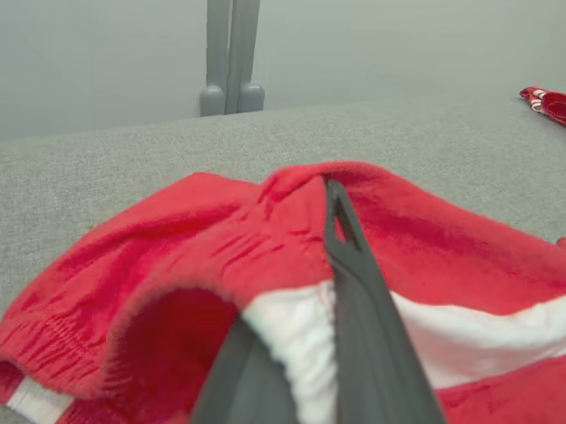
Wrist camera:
> Straight-line distance, the spot at pixel column 119, row 175 to the spot at pixel column 136, row 64 (centimeters)? Tell me briefly.
roughly 35.7 cm
> Straight-line distance, the spot at pixel column 7, row 47 to the spot at pixel column 2, row 397 (centimeters)? Tell me briefly.
roughly 48.0 cm
> Straight-line distance, the spot at pixel column 234, row 47 to the spot at pixel column 5, row 246 (centimeters)? Tell me briefly.
roughly 46.8 cm
> Is the spot at pixel column 234, row 47 farther from the camera than the spot at pixel column 119, row 175, or is it the other way around? Answer in a sentence.
The spot at pixel column 234, row 47 is the more distant one.
